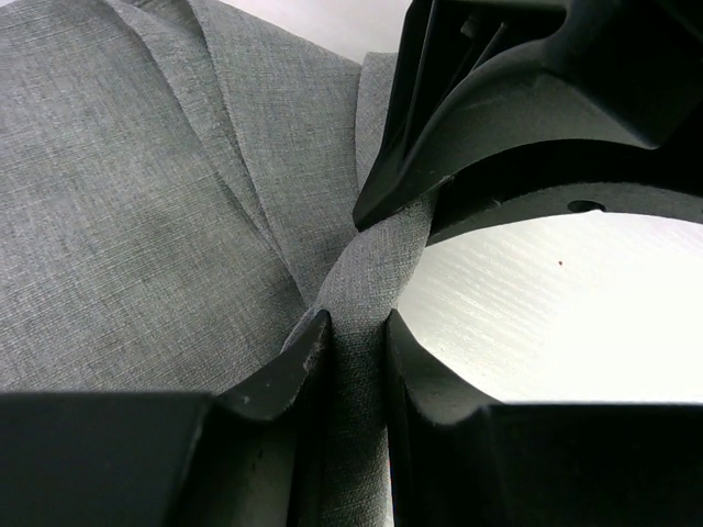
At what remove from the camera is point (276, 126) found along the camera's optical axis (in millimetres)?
184

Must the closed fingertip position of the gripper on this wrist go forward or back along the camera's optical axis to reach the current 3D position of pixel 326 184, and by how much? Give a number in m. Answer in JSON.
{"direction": "forward", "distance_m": 0.032}

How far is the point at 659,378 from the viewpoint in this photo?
194 millimetres

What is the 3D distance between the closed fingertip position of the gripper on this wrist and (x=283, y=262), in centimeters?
3.8

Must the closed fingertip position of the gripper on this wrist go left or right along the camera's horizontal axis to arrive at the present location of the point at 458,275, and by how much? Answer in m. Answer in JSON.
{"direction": "right", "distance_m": 0.045}

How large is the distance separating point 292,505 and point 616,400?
0.565 ft

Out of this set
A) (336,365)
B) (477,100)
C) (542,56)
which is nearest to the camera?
(542,56)

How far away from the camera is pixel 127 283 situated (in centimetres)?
15.1

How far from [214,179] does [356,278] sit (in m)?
0.07

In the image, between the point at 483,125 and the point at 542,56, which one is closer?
the point at 542,56

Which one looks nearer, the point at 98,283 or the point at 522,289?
the point at 98,283

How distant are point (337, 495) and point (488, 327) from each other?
0.09 meters

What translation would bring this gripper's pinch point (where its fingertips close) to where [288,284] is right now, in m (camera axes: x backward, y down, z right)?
(-0.016, -0.011, -0.025)

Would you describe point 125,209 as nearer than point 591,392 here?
Yes

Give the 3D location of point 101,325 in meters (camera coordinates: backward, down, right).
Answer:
(-0.144, 0.020, -0.086)

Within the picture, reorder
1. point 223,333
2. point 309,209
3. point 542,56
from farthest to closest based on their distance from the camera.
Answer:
point 309,209 → point 223,333 → point 542,56

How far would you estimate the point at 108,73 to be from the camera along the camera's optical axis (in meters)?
0.17

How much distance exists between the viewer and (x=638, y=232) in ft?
0.72

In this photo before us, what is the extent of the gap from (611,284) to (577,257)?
2.1 cm

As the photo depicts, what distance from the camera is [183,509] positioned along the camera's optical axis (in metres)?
0.03

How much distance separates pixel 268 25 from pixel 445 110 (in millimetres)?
146

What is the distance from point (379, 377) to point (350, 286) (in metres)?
0.03

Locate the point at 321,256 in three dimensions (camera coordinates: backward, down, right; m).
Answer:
(-0.172, -0.004, -0.014)

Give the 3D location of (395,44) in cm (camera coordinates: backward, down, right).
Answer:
(-21.9, -11.3, 2.0)

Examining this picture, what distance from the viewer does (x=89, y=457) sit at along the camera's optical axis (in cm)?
3.2

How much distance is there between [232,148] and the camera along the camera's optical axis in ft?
0.58

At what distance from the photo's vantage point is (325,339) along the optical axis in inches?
4.69
